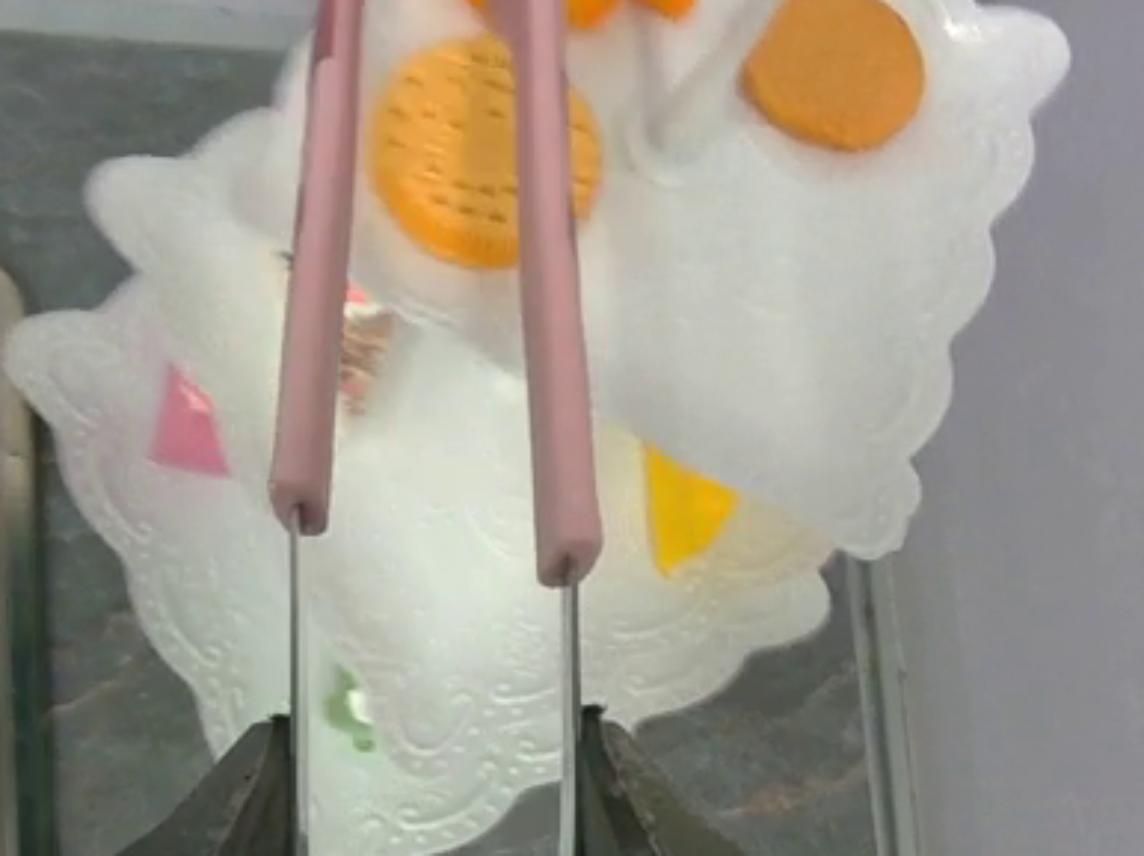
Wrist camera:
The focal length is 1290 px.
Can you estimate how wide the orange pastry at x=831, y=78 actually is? around 1.5 in
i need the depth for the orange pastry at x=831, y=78 around 11.0 in
